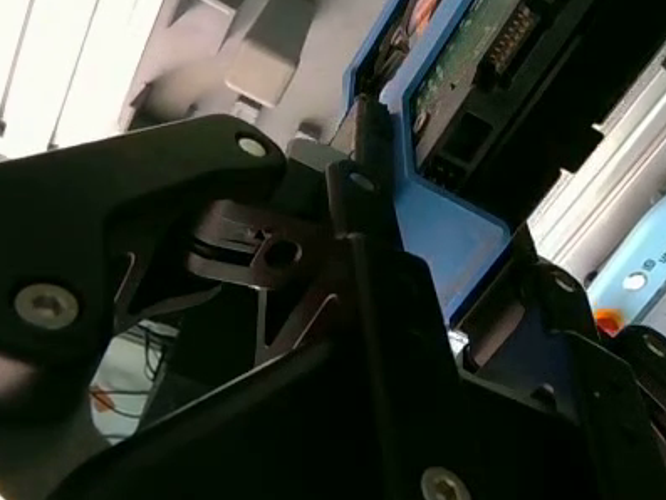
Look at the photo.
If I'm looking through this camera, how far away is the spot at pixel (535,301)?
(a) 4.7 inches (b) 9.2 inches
a

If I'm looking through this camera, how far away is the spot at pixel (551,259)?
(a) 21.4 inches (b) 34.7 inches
a

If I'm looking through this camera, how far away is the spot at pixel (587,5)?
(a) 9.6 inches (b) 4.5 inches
b

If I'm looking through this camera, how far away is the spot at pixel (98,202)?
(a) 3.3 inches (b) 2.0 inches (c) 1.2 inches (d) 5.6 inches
a

